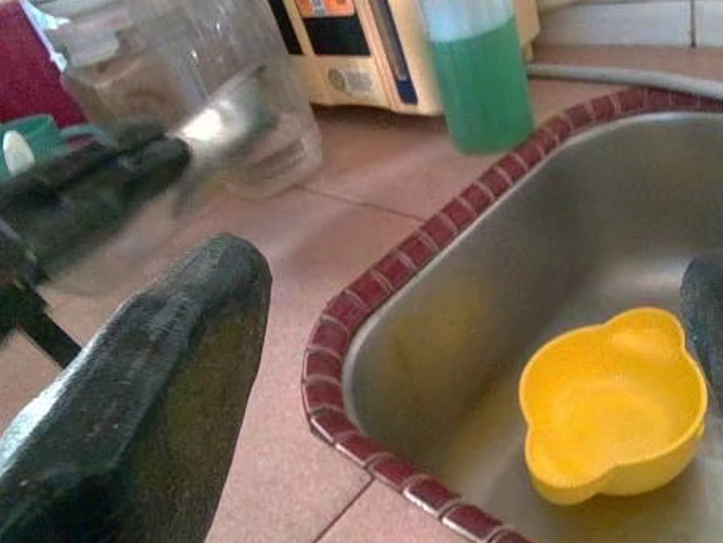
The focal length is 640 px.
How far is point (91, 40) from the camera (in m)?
0.445
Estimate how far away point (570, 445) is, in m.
0.382
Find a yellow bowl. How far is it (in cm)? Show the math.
Position in the image: (613, 403)
Edge pixels: (599, 324), (628, 495)
Size in the image = √((628 − 599)² + (495 − 324)²) = 173 px
True size ≈ 10.9 cm
Depth = focal length × true size ÷ size in the image = 640 × 10.9 ÷ 173 = 40.3 cm
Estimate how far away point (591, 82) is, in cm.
48.2
